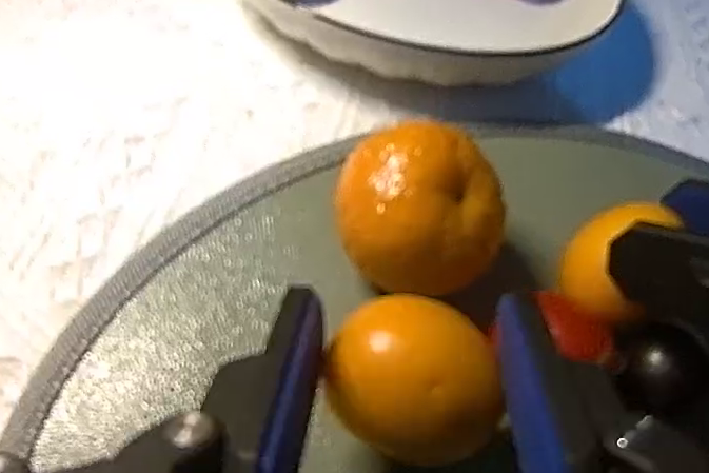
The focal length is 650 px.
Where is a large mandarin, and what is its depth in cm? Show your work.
Position in the image: (419, 204)
Opposite edges: (333, 209), (505, 209)
Size in the image = 505 - 333 = 172 px
Physical size ≈ 4.2 cm
Distance = focal length × physical size / size in the image = 650 × 4.2 / 172 = 15.9 cm
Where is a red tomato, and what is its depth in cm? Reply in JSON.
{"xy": [574, 326], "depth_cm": 14.7}
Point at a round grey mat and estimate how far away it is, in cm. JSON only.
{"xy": [158, 313], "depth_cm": 15.1}
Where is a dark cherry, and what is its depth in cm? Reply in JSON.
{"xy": [664, 371], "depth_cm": 14.2}
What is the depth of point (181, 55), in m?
0.226
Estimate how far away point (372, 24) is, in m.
0.252
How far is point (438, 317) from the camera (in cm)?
11.9
